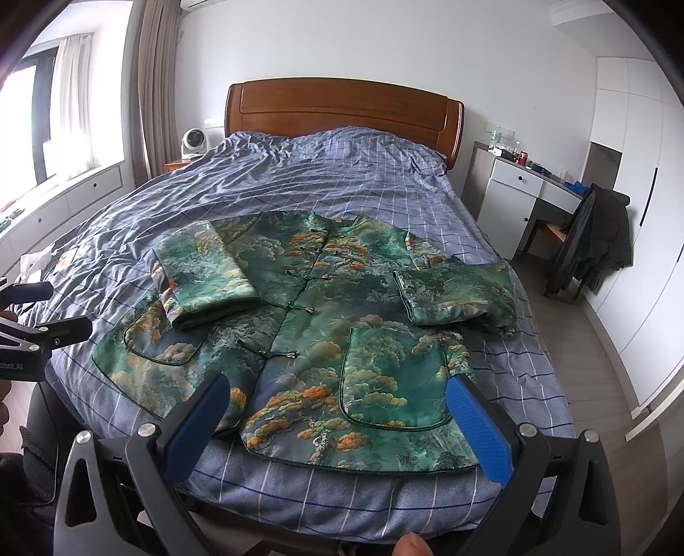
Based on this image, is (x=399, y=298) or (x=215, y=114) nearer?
(x=399, y=298)

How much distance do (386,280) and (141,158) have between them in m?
2.533

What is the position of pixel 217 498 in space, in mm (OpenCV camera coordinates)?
(-137, 234, 214)

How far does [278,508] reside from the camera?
8.54 inches

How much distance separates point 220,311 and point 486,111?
219.8 cm

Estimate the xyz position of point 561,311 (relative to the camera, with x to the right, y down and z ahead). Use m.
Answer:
(1.589, 0.109, 1.349)

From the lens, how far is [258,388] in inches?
11.26

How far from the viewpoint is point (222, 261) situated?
17.65 inches

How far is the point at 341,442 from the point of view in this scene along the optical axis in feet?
0.794

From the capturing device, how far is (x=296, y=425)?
25.3 centimetres

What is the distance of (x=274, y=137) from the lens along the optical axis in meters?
1.572

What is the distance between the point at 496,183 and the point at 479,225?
0.326 meters

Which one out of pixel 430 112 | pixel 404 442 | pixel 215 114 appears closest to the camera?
pixel 404 442

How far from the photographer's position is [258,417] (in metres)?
0.256

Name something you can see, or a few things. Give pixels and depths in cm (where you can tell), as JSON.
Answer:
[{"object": "headboard", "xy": [342, 111], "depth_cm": 155.0}, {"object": "white counter", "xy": [517, 180], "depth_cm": 129.0}, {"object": "dark coat", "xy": [599, 240]}]

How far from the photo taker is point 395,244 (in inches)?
23.26

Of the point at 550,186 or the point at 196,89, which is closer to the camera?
the point at 550,186

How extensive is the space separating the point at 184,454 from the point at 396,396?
0.865 ft
